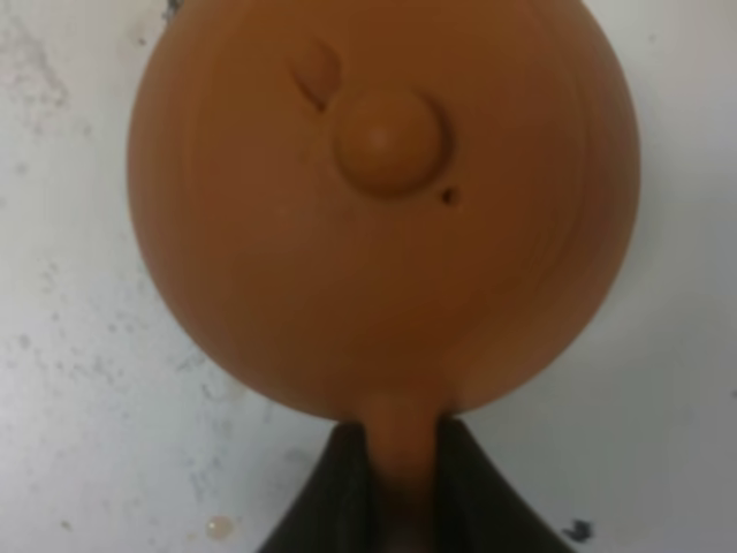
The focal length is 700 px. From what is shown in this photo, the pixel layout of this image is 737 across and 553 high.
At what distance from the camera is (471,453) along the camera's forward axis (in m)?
0.102

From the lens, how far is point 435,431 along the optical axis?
11.0 cm

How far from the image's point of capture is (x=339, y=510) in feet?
0.289

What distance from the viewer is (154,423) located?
0.172 meters

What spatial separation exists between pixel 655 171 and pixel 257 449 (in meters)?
0.129

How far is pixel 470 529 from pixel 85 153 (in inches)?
5.27

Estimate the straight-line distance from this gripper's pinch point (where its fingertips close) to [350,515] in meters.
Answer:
0.032

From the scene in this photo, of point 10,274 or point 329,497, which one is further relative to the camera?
point 10,274

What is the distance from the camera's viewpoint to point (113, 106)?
173 mm

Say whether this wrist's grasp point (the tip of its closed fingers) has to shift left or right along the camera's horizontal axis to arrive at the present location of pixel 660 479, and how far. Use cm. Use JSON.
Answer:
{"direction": "right", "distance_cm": 7.6}

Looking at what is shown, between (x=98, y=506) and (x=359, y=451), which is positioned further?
(x=98, y=506)

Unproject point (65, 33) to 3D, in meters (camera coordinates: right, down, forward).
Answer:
(-0.074, -0.059, 0.172)

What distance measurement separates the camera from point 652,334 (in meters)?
0.192

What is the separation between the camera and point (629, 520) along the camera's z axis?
0.622ft

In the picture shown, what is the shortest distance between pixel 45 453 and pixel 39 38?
10.0 centimetres

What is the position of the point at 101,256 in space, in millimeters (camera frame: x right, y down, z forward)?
(-66, -5, 172)

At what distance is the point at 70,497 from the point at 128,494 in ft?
0.044

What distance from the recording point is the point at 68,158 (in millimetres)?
172

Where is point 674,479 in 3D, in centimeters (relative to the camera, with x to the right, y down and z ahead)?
(8.2, 5.5, 19.2)

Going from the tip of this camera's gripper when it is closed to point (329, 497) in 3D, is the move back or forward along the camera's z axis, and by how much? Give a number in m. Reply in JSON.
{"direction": "back", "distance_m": 0.029}

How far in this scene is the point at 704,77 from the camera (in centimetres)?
19.8

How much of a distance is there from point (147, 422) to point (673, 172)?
0.501 ft

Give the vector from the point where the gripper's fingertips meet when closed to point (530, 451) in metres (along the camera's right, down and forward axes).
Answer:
(0.040, 0.016, 0.067)
